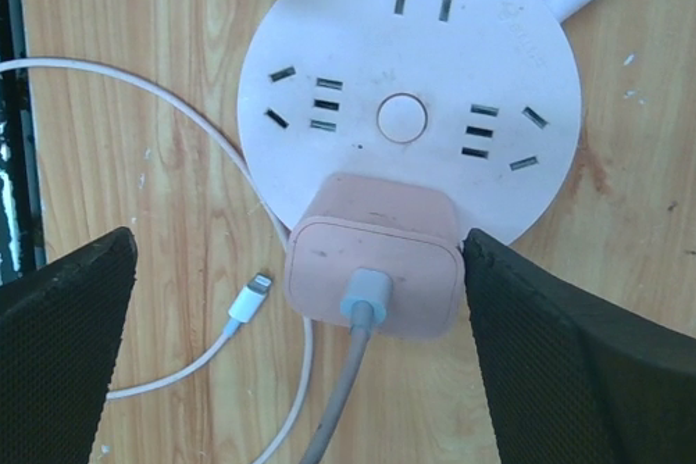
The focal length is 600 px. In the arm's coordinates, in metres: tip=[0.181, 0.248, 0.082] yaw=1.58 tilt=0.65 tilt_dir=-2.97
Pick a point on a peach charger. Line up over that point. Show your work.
Peach charger: at (418, 277)
Going straight down, the gripper lands at: (297, 243)
Error right in the picture ≈ 0.029 m
Error up in the picture ≈ -0.003 m
Picture right, in the arm's axes = (cos(yaw), sin(yaw)) = (cos(1.58), sin(1.58)) = (-0.009, 1.000)
Picture up, in the arm's axes = (-sin(yaw), cos(yaw)) = (-1.000, -0.009)
Move = error right × picture right + error up × picture up = 0.029 × (-0.009, 1.000) + (-0.003) × (-1.000, -0.009) = (0.003, 0.029) m
Target = tip + move = (0.181, 0.248) + (0.003, 0.029) = (0.184, 0.277) m
Distance to move = √(0.003² + 0.029²) = 0.029 m
Lined up to begin with (within 0.02 m)? 0.029 ≥ 0.02, so no
